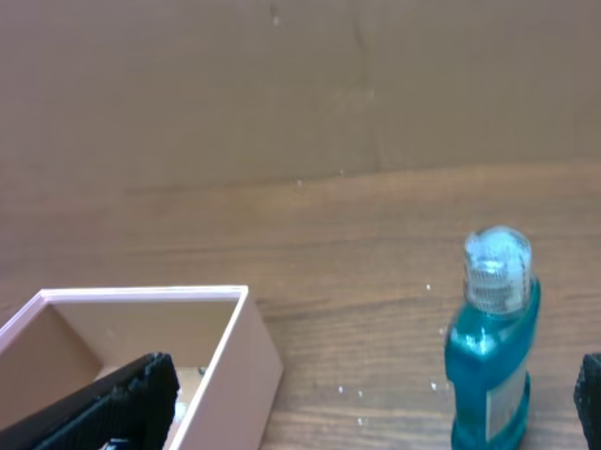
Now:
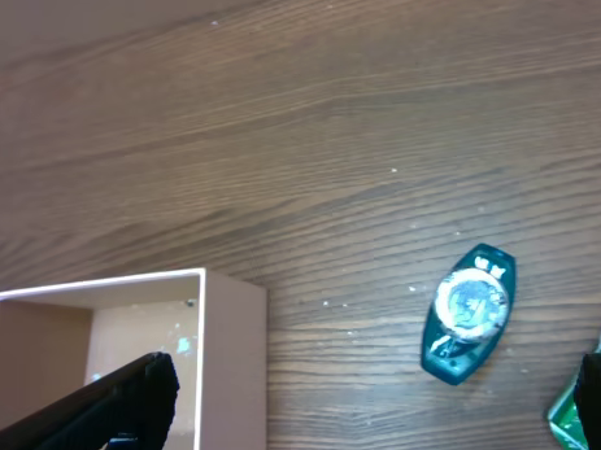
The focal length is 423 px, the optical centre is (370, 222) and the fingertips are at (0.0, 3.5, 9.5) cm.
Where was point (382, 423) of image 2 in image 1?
out of view
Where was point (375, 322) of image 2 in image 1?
[390, 413]
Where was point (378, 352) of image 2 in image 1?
[388, 445]
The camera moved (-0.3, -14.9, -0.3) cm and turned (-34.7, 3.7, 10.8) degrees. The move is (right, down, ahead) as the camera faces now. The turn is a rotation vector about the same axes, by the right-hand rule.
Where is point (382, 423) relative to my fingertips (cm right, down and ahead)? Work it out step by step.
Match in image 1: out of view, so can't triangulate
Depth by eye: about 33.1 cm
Right of the camera: about 1.0 cm
Down from the camera: about 15.9 cm
Offset = (right, down, depth) - fingertips = (1.0, 15.9, 33.1) - (0.0, 3.5, 9.5) = (1.0, 12.4, 23.6) cm
Would the fingertips close on that exact spot? no
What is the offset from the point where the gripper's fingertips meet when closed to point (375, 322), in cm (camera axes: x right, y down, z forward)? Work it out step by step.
Match in image 1: (390, 413)
Lens distortion: small
With the camera's turn undone = (390, 413) rotated by (34.7, -3.7, -10.8) degrees = (371, 142)
Disparity in y = 142 - 322 = -180 px
Pixels from centre = 142 - 222 = -80 px
Depth = (focal length * move down - pixels from centre * move ahead) / disparity = (423 * (-14.9) - (-80) * (-0.3)) / (-180) = (-6302.7 - 24) / (-180) = -6326.7 / (-180) = 35.1 cm
Right of the camera = (x - centre x) * depth / focal length = (375 - 370) * 35.1 / 423 = 0.4 cm
Down from the camera = (y - centre y) * depth / focal length = (322 - 222) * 35.1 / 423 = 8.3 cm
Offset = (right, down, depth) - fingertips = (0.4, 8.3, 35.1) - (0.0, 3.5, 9.5) = (0.4, 4.8, 25.6) cm
Would the fingertips close on that exact spot? no
